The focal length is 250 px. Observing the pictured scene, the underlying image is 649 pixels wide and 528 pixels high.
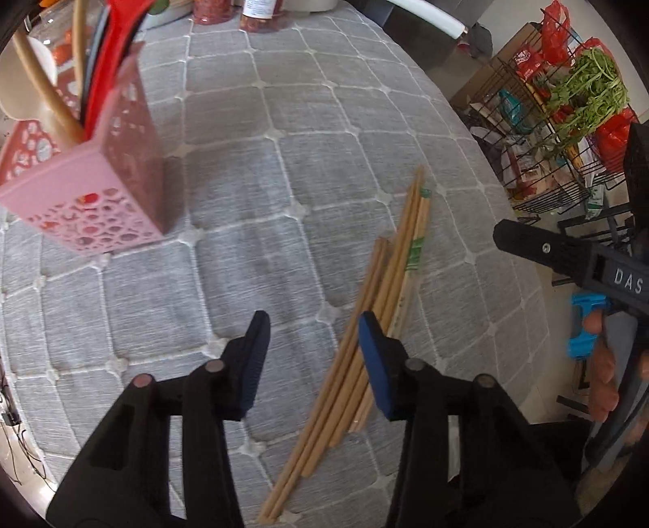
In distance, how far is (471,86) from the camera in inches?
26.57

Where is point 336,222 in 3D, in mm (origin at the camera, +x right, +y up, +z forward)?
(15, 23, 171)

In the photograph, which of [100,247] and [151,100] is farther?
[151,100]

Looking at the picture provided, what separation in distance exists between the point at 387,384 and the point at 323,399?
0.262 ft

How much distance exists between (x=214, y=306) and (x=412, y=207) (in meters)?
0.163

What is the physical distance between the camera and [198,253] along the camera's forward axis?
14.2cm

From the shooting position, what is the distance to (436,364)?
15.7 cm

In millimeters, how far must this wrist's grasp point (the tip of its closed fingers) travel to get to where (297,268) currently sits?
38

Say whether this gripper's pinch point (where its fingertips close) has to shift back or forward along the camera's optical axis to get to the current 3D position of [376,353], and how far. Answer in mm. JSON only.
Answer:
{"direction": "back", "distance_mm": 44}

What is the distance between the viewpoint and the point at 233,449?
0.369 ft

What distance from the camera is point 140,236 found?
12.3cm

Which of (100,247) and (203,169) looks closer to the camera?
(100,247)

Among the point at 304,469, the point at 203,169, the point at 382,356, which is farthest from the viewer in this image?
the point at 203,169

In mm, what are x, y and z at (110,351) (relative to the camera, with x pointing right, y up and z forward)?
(-127, -60, 109)

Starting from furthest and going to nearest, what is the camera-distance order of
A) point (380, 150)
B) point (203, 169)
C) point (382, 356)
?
1. point (380, 150)
2. point (203, 169)
3. point (382, 356)

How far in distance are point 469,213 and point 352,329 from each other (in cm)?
16.8

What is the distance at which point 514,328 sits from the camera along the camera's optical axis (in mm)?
186

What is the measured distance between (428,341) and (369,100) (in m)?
0.234

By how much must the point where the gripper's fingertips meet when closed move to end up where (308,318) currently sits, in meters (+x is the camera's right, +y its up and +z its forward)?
(-0.003, -0.003, 0.018)

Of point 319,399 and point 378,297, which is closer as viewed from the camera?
point 319,399

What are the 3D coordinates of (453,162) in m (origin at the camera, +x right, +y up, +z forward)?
(0.152, 0.101, 0.227)

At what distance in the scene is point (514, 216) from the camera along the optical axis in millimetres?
239

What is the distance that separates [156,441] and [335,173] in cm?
19.0

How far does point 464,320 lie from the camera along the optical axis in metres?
0.174

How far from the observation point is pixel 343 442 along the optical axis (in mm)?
128

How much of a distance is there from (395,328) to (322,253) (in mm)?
70

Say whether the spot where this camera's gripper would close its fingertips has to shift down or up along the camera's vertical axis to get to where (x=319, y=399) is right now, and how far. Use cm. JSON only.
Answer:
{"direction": "down", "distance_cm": 5.2}
